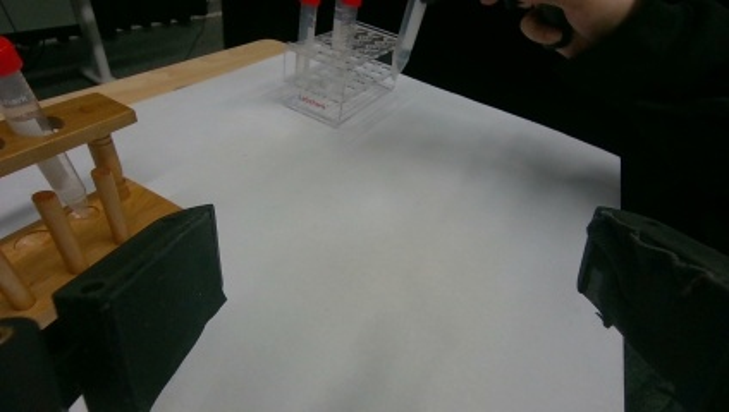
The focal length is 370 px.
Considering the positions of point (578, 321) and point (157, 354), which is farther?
point (578, 321)

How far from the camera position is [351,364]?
0.730ft

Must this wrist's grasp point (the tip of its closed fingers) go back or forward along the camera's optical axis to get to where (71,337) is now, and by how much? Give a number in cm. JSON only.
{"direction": "back", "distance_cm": 5.7}

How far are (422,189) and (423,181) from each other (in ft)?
0.047

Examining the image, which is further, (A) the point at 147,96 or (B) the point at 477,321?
(A) the point at 147,96

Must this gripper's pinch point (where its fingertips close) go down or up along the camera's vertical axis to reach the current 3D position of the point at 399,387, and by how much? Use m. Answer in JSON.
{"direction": "down", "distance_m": 0.098}

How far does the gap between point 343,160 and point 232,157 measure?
0.353 feet

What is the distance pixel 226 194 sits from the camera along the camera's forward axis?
31.7 centimetres

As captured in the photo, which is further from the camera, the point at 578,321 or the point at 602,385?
the point at 578,321

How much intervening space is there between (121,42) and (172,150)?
210.0 cm

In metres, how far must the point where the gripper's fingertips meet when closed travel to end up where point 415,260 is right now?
0.189

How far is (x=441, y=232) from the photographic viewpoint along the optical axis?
1.070 ft

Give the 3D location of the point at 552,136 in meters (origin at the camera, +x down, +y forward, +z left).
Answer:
(-0.097, 0.511, -0.258)

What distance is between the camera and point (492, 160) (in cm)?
43.4

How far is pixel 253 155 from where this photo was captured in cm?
36.6

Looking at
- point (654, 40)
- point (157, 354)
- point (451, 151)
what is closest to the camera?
point (157, 354)

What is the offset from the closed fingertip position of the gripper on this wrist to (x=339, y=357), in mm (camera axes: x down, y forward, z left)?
(84, 112, 25)

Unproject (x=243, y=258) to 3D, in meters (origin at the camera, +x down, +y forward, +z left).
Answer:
(0.037, 0.269, 0.088)

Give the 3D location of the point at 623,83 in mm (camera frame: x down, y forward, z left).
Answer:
(-111, 331, -231)

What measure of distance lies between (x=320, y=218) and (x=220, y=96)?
0.233 metres

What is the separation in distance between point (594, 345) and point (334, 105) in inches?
13.83

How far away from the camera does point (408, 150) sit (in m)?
0.422

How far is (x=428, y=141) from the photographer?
0.443 meters

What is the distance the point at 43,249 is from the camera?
228mm

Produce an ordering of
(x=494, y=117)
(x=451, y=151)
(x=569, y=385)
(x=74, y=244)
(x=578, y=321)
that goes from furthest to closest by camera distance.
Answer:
(x=494, y=117) → (x=451, y=151) → (x=578, y=321) → (x=569, y=385) → (x=74, y=244)

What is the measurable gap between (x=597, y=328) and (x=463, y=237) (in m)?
0.118

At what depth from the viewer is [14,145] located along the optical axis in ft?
0.628
